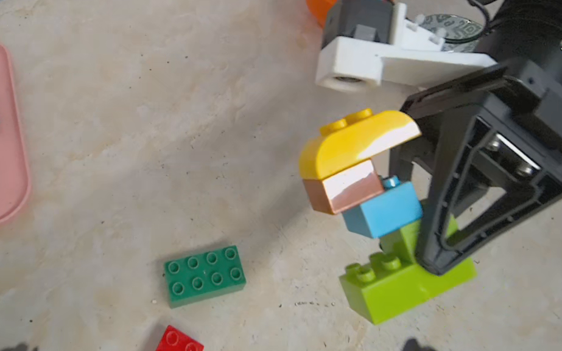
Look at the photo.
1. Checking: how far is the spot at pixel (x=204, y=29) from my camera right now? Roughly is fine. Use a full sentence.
Along the camera's viewing axis, the spot at pixel (x=204, y=29) is 48 cm out.
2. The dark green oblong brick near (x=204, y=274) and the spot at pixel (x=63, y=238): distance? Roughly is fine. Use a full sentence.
The Euclidean distance from the dark green oblong brick near (x=204, y=274) to the spot at pixel (x=63, y=238) measures 12 cm.
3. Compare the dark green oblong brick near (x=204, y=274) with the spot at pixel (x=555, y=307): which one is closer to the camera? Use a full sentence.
The dark green oblong brick near (x=204, y=274) and the spot at pixel (x=555, y=307) differ in depth, and the closer of them is the dark green oblong brick near (x=204, y=274).
